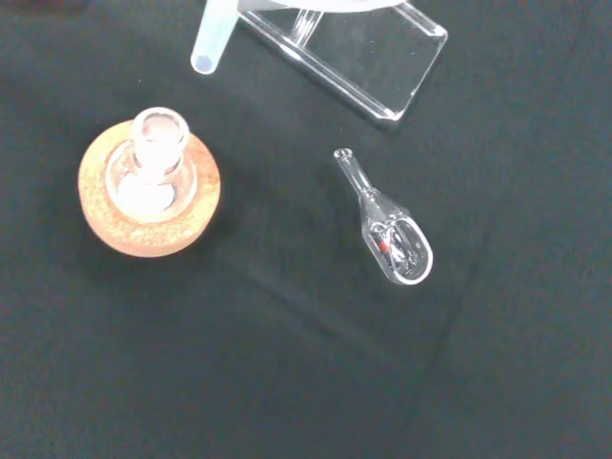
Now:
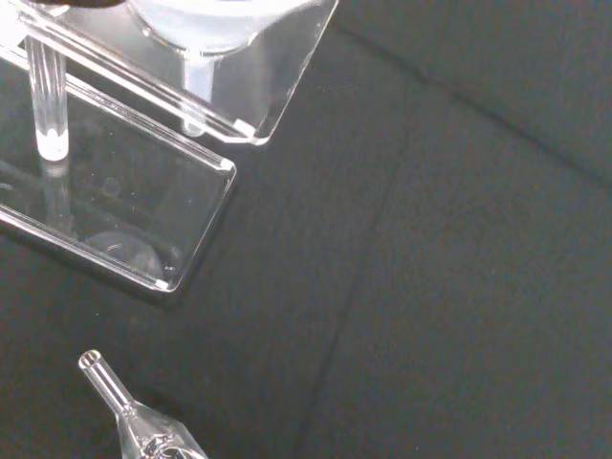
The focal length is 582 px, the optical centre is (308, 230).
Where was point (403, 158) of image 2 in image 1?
[576, 51]
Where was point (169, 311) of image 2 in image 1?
[392, 135]
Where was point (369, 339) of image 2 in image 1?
[539, 188]
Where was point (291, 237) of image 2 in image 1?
[483, 98]
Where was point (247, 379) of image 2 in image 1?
[445, 196]
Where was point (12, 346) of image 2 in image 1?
[287, 137]
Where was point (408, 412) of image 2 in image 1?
[566, 249]
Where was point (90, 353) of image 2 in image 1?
[342, 150]
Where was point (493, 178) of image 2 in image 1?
out of view
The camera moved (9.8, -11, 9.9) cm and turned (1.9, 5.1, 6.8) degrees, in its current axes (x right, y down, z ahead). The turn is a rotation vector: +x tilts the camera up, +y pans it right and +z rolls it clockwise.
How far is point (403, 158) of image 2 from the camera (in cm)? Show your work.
In image 1: (576, 51)
Lens distortion: small
Corrected for the turn = (576, 51) rotated by (-1.9, -5.1, -6.8) degrees = (493, 52)
Parallax in y = 52 - 158 = -106 px
Pixels from centre = 52 - 230 = -178 px
Depth = (focal length * move down - pixels from centre * move ahead) / parallax = (582 * (-11) - (-178) * 9.9) / (-106) = (-6402 - (-1762.2)) / (-106) = -4639.8 / (-106) = 43.8 cm
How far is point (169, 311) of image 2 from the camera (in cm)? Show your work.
In image 1: (392, 135)
Lens distortion: small
Corrected for the turn = (392, 135) rotated by (-1.9, -5.1, -6.8) degrees = (329, 149)
Parallax in y = 149 - 311 = -162 px
Pixels from centre = 149 - 230 = -81 px
Depth = (focal length * move down - pixels from centre * move ahead) / parallax = (582 * (-11) - (-81) * 9.9) / (-162) = (-6402 - (-801.9)) / (-162) = -5600.1 / (-162) = 34.6 cm
